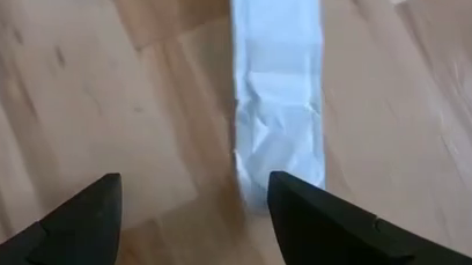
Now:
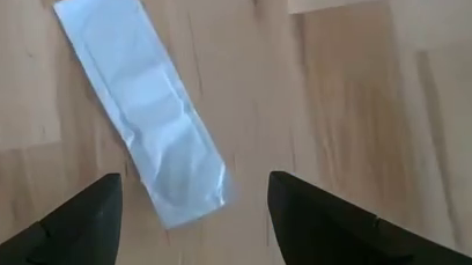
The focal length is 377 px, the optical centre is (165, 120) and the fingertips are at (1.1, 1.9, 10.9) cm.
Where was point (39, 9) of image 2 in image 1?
[136, 56]
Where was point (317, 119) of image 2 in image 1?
[457, 107]
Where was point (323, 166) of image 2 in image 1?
out of view
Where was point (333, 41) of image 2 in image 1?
[444, 22]
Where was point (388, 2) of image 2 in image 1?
out of view
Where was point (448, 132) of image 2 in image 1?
out of view
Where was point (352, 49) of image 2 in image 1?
[465, 25]
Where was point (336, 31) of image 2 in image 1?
[443, 12]
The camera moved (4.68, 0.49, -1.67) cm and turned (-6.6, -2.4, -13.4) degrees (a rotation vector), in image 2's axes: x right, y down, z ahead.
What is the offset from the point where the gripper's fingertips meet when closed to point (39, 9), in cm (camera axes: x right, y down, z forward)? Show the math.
Match in image 1: (136, 56)
Lens distortion: small
With the camera's turn undone = (136, 56) rotated by (6.6, 2.4, 13.4) degrees = (172, 7)
Shift in x = 172 - 39 = 133 px
Pixels from centre = 172 - 165 = 7 px
Depth = (focal length * move right - pixels from centre * move ahead) / shift = (377 * 4.68 - 7 * (-1.67)) / 133 = (1764.36 - (-11.69)) / 133 = 1776.05 / 133 = 13.4 cm
Right of the camera = (x - centre x) * depth / focal length = (39 - 165) * 13.4 / 377 = -4.5 cm
Down from the camera = (y - centre y) * depth / focal length = (9 - 120) * 13.4 / 377 = -3.9 cm
From the fingertips = (right, down, depth) - fingertips = (-4.5, -3.9, 13.4) - (1.1, 1.9, 10.9) = (-5.6, -5.8, 2.5) cm
Is that point where the fingertips would close? no
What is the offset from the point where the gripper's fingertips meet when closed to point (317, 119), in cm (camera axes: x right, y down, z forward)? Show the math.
Match in image 1: (457, 107)
Lens distortion: small
With the camera's turn undone = (457, 107) rotated by (6.6, 2.4, 13.4) degrees = (483, 135)
Shift in x = 483 - 317 = 166 px
Pixels from centre = 483 - 165 = 318 px
Depth = (focal length * move right - pixels from centre * move ahead) / shift = (377 * 4.68 - 318 * (-1.67)) / 166 = (1764.36 - (-531.06)) / 166 = 2295.42 / 166 = 13.8 cm
Right of the camera = (x - centre x) * depth / focal length = (317 - 165) * 13.8 / 377 = 5.6 cm
Down from the camera = (y - centre y) * depth / focal length = (119 - 120) * 13.8 / 377 = 0.0 cm
From the fingertips = (right, down, depth) - fingertips = (5.6, 0.0, 13.8) - (1.1, 1.9, 10.9) = (4.5, -1.9, 2.9) cm
Is that point where the fingertips would close? no
